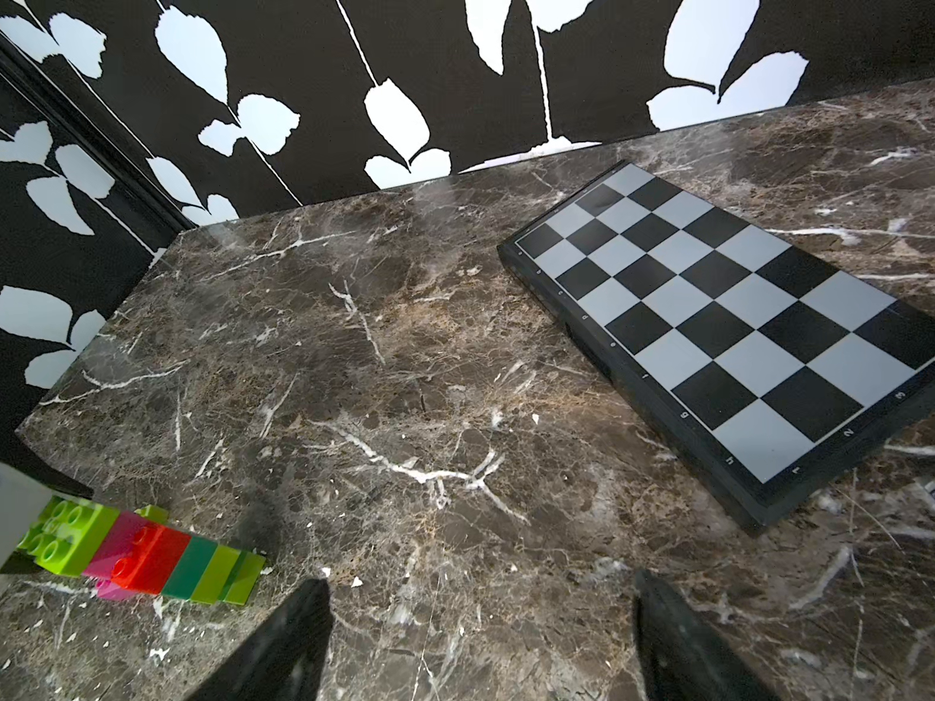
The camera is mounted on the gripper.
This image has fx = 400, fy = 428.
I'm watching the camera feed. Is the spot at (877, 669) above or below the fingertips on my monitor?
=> Below
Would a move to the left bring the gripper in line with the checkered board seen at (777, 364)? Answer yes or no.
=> No
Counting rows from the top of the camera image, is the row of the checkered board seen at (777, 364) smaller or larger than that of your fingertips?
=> Smaller
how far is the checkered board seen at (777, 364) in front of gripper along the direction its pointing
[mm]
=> 145 millimetres
